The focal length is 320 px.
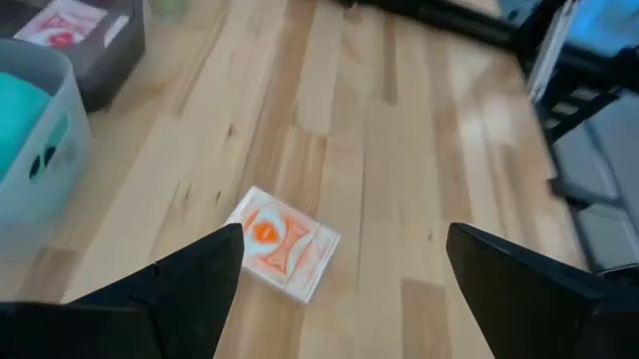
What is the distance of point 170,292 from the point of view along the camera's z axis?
6.3cm

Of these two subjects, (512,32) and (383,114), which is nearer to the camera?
(383,114)

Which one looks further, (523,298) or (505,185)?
(505,185)

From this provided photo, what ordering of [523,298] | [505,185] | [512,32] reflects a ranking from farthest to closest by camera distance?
[512,32] → [505,185] → [523,298]

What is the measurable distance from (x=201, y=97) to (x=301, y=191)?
0.502 ft

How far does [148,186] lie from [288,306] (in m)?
0.161

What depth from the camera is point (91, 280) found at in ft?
0.783

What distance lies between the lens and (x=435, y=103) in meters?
0.449

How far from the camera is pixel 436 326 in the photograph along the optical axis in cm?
28.8

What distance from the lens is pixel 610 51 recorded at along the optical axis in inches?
24.94

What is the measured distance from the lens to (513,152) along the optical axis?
44.0 centimetres

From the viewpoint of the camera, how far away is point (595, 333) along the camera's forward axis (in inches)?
2.24

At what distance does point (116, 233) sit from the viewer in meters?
0.259

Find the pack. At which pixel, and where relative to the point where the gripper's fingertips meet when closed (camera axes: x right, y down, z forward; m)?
(285,242), offset (-0.041, 0.032, 0.163)

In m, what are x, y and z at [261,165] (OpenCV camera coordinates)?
(-0.061, -0.018, 0.327)

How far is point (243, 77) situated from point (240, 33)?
81mm

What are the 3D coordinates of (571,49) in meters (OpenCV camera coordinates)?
(0.467, -0.249, 0.597)

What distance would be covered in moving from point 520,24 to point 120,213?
0.666 metres
